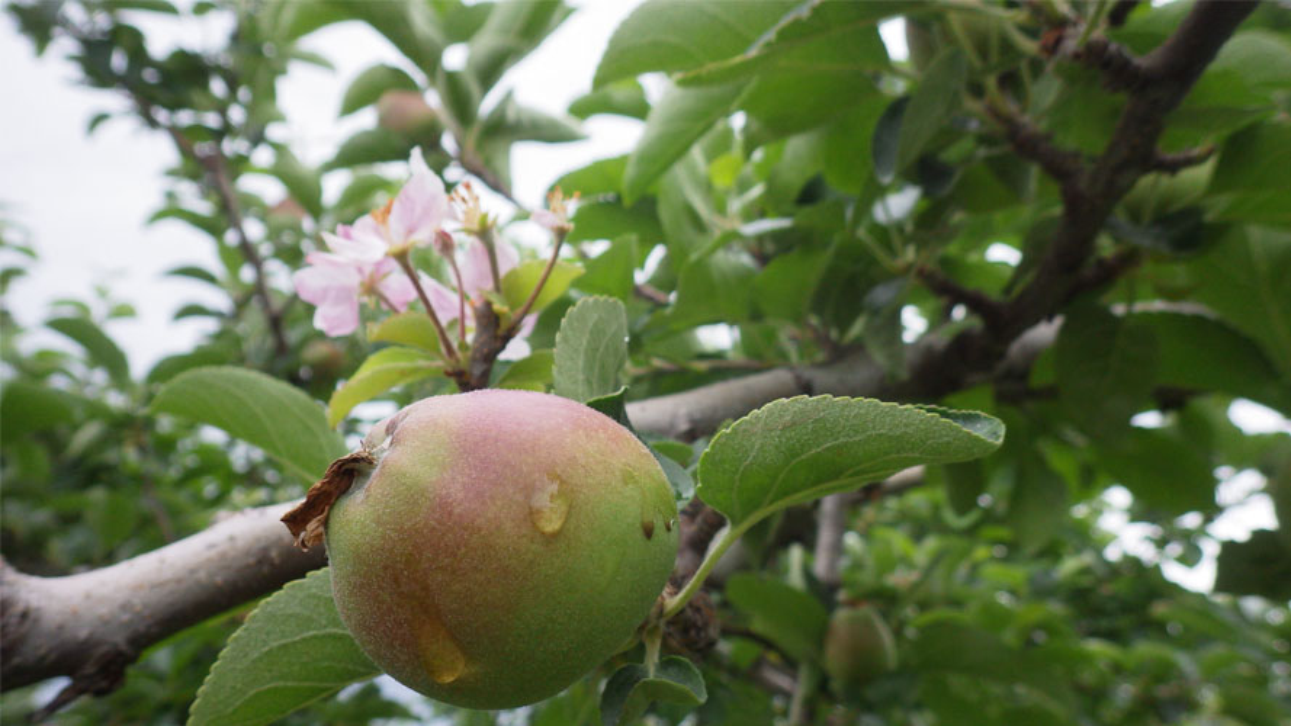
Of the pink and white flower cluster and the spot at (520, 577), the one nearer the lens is the spot at (520, 577).
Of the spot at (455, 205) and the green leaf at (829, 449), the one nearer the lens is the green leaf at (829, 449).
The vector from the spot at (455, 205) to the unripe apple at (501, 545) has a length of 9.1 centimeters.
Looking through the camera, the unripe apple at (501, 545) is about 15.6 centimeters away.
